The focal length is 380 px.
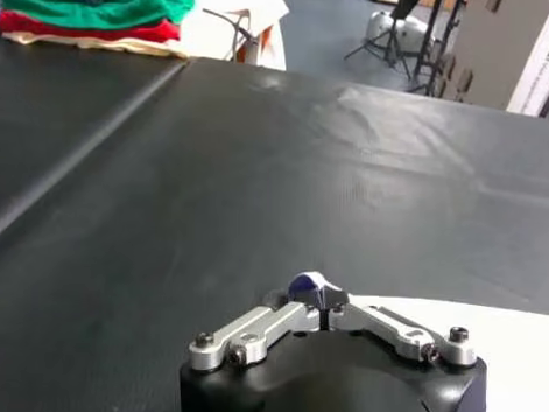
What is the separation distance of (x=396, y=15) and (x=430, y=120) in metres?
3.388

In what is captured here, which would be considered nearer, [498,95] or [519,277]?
[519,277]

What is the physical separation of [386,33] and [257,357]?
354.6 centimetres

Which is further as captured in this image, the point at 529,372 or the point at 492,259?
the point at 492,259

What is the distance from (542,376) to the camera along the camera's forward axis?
0.199 m

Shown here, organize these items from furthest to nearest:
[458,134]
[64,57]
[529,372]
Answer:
[64,57] → [458,134] → [529,372]

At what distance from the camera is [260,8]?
0.832 m

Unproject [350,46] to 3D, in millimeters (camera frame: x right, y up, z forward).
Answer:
(684, 1432, 3378)

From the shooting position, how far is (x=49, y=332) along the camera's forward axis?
0.207 meters

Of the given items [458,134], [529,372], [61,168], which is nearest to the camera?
[529,372]

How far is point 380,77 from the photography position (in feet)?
9.366

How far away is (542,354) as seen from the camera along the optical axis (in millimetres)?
211

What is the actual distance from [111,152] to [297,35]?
3468 mm

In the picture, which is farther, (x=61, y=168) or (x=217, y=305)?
(x=61, y=168)

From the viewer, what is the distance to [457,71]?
1587 mm

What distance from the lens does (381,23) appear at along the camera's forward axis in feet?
11.202

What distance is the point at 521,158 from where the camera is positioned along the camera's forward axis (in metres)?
0.403

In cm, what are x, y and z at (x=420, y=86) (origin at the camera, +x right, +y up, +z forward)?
(104.8, 85.2, 266.1)

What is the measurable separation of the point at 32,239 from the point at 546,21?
4.242 feet

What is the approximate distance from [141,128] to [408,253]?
271mm

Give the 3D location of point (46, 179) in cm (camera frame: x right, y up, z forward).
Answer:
(-17.4, 2.1, 30.6)

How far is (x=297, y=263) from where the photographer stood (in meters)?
0.258

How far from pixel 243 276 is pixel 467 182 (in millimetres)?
243
